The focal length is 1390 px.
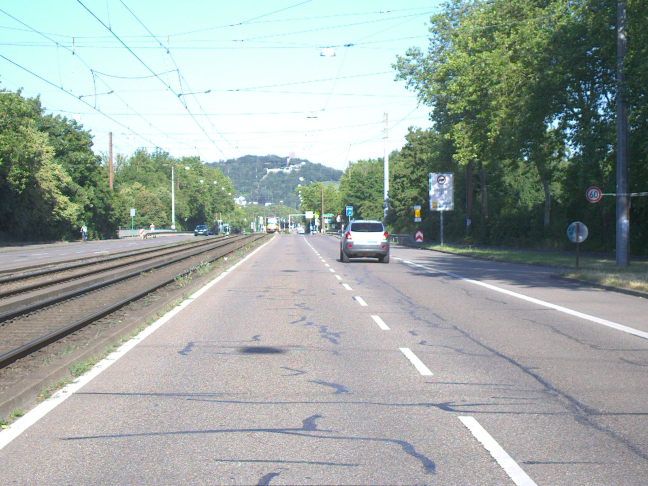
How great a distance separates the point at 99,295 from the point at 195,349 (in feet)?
46.7

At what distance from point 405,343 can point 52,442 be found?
864 cm

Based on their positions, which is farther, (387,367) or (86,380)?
(387,367)

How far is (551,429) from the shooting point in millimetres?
10427

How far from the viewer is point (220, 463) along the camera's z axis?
878 cm

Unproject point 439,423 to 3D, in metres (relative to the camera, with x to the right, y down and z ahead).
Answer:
(0.88, 1.37, 10.65)

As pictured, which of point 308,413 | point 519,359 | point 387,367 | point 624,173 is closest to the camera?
point 308,413

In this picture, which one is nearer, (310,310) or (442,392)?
(442,392)

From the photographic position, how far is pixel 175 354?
51.5ft

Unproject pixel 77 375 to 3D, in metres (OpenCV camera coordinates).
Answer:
(-2.32, 1.24, 13.04)

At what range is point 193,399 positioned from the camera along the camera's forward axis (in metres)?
11.8

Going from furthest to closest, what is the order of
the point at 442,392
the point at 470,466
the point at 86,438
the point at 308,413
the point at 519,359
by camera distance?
the point at 519,359
the point at 442,392
the point at 308,413
the point at 86,438
the point at 470,466

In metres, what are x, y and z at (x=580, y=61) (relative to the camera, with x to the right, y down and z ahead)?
(11.18, -7.86, 60.63)

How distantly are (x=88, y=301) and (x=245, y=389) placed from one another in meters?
16.6

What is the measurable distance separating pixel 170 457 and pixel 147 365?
579cm

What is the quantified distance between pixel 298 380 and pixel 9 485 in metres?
5.66

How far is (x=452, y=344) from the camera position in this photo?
1750 cm

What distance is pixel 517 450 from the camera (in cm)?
936

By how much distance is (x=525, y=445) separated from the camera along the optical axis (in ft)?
31.6

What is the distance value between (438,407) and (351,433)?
1.72 m

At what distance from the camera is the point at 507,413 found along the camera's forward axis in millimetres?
11233

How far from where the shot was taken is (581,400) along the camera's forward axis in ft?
40.0

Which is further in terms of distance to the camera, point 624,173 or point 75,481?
point 624,173
